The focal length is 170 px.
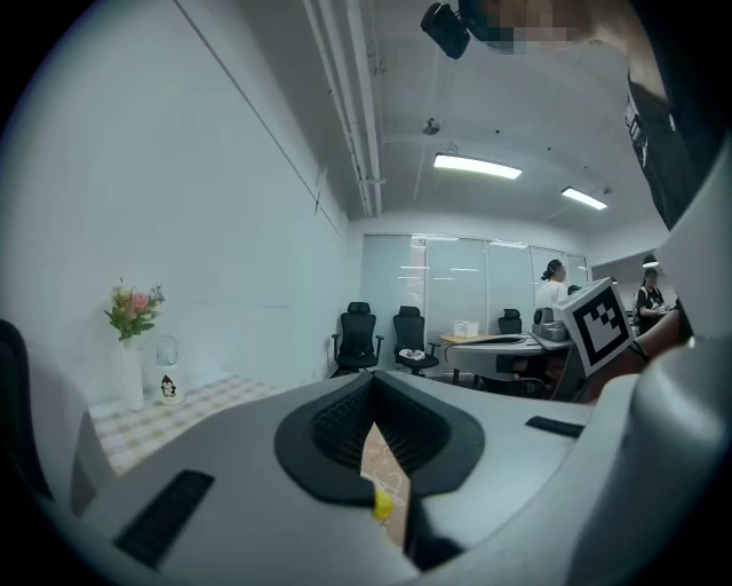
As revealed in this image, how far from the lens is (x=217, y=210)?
1.951 feet

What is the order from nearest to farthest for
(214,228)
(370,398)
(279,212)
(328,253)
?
(370,398)
(214,228)
(279,212)
(328,253)

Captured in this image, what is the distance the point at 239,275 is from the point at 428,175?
3.005m

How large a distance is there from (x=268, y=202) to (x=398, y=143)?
2.111 meters

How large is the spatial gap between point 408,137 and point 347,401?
2800mm

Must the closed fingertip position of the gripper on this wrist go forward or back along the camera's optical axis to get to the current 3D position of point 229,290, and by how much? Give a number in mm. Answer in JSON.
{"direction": "forward", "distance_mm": 595}

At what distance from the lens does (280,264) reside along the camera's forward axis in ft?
3.663

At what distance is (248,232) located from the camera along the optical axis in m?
0.806

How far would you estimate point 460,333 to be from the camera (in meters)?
1.863

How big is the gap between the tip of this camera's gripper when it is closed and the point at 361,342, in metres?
2.168

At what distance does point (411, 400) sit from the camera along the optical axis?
0.237 feet

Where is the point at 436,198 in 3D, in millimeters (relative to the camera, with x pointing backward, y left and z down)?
(-2658, -1195, -1552)

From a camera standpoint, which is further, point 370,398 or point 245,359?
point 245,359

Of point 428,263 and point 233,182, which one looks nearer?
point 233,182

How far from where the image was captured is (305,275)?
1469 mm

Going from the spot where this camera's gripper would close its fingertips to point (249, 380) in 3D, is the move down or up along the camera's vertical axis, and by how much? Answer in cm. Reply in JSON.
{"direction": "down", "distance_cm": 32.3}

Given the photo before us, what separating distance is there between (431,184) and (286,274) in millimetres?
2846

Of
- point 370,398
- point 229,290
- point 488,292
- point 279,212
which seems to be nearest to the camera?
point 370,398

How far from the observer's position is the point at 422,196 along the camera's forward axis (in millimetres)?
2687

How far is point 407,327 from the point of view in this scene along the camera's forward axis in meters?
2.253

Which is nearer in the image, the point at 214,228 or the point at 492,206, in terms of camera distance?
the point at 214,228

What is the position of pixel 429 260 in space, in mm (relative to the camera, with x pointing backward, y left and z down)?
(-2528, -956, -437)

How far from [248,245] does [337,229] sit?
153.7 centimetres

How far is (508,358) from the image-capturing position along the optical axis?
12.6 cm

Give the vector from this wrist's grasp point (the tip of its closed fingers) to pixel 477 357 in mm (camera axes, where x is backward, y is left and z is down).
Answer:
(-37, -101, 14)

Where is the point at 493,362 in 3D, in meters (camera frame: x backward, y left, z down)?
(-0.135, -0.120, 0.069)

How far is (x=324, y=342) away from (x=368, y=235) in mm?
1757
